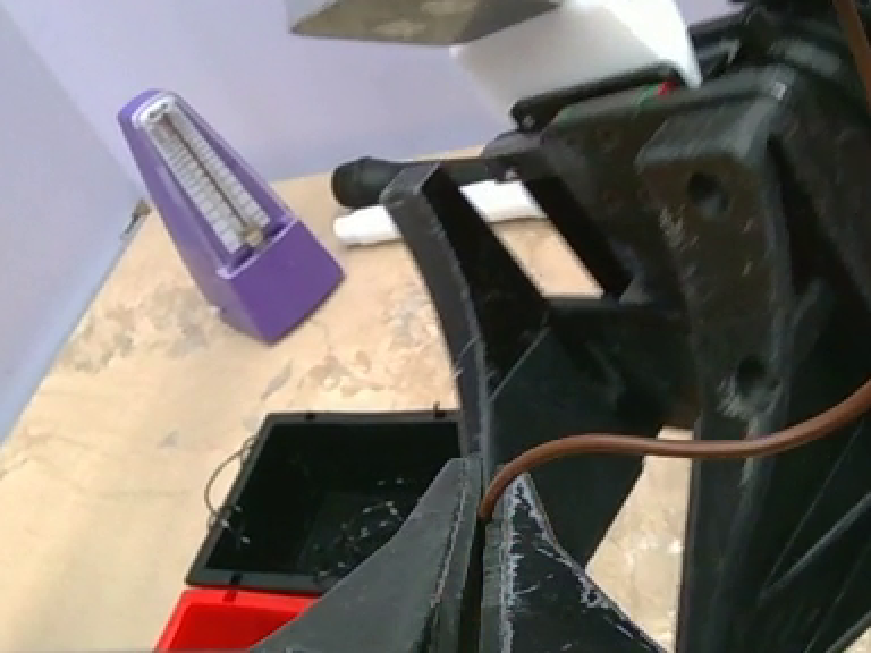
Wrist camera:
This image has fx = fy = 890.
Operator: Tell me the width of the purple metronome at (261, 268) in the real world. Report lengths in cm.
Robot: 8.7 cm
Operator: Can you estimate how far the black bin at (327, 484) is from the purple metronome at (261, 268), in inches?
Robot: Straight line: 8.3 in.
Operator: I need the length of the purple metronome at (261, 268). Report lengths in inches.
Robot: Maybe 8.2 in.
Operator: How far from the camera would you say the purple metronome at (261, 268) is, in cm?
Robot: Looks like 70.6 cm.
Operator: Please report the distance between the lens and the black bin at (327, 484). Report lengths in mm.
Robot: Close to 583 mm.
